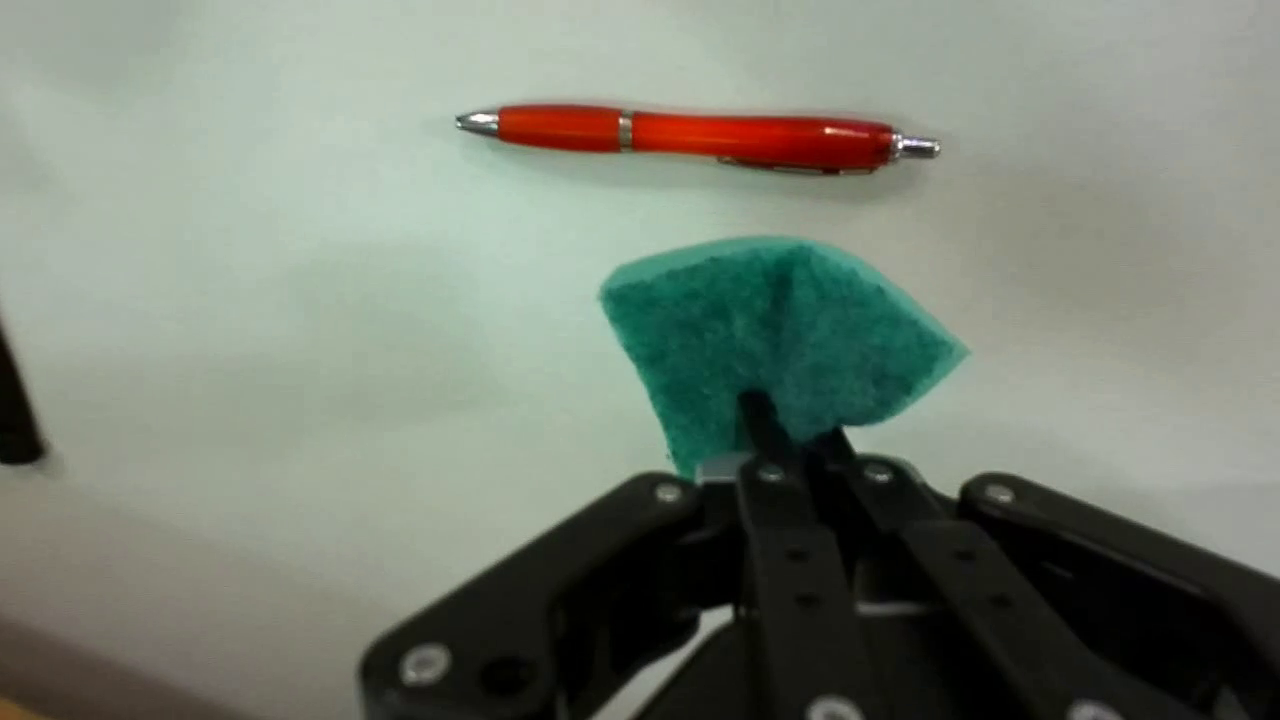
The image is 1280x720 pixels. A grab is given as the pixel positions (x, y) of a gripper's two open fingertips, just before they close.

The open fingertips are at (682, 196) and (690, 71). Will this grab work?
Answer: Yes

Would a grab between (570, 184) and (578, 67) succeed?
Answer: Yes

